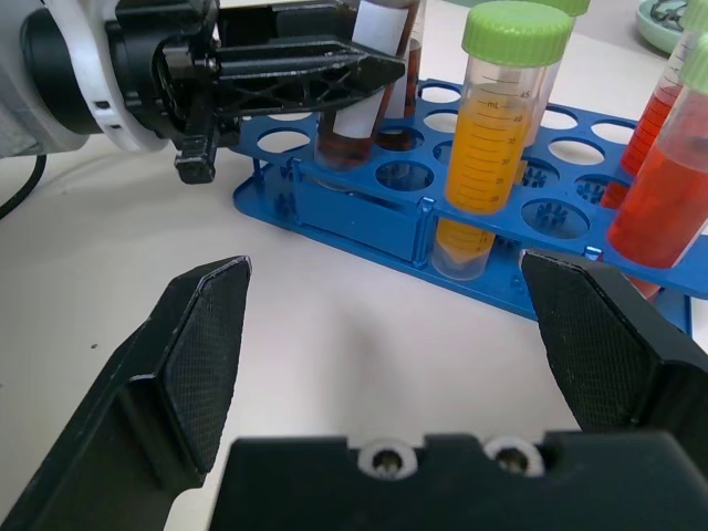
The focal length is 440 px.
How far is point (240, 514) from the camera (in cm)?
4.3
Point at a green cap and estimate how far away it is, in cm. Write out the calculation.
Location: (507, 32)
Endpoints: (467, 23), (565, 44)
Apparent size = √((565 - 467)² + (44 - 23)²) = 100 px
True size ≈ 3.2 cm
Depth = focal length × true size / apparent size = 440 × 3.2 / 100 = 14.1 cm
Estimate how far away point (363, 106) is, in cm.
18.4
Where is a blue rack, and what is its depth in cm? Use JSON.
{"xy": [377, 210], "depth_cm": 20.9}
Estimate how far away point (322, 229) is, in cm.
24.0
